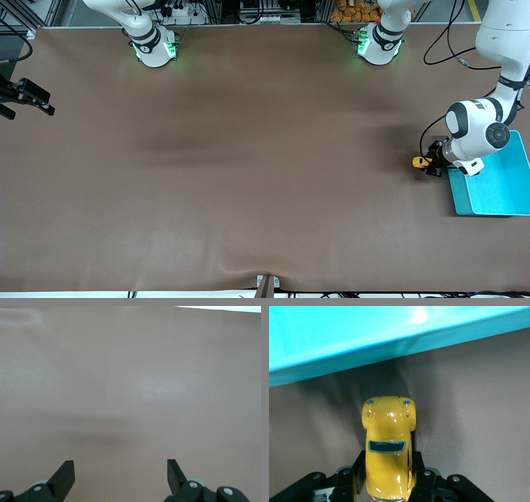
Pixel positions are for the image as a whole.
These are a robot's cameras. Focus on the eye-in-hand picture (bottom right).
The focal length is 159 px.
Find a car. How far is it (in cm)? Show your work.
Location: (388, 440)
Edge pixels: (365, 449), (412, 449)
Span in the image = 412 - 365 = 47 px
True span ≈ 4.0 cm
Distance = focal length × true span / span in the image = 159 × 4.0 / 47 = 13.5 cm
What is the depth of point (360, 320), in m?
0.15
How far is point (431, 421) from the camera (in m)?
0.16
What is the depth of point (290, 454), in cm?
18.0
